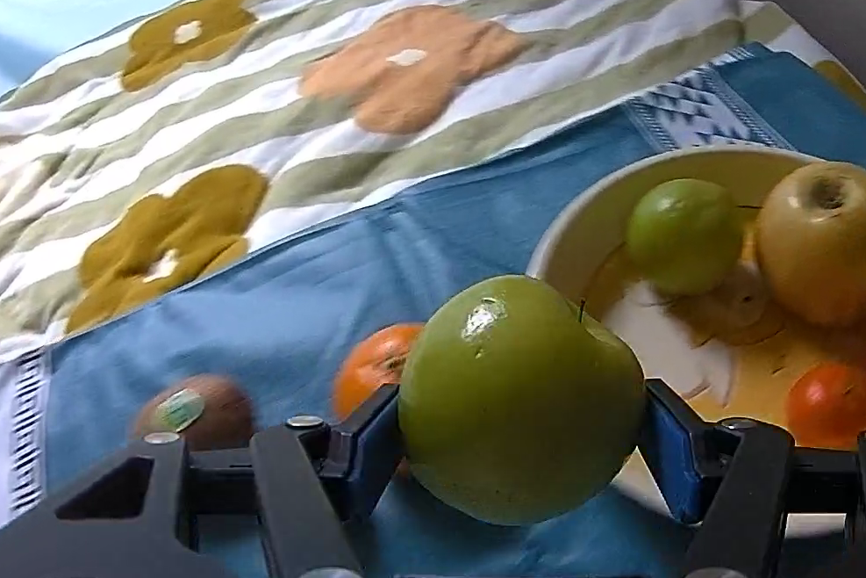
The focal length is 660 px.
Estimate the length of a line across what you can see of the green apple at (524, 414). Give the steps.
True size ~ 4.8 cm
Opposite edges: (418, 336), (612, 478)
Apparent size = sqrt((612 - 418)**2 + (478 - 336)**2) = 240 px
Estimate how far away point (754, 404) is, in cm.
26.0
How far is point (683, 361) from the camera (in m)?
0.280
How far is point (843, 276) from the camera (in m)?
0.250
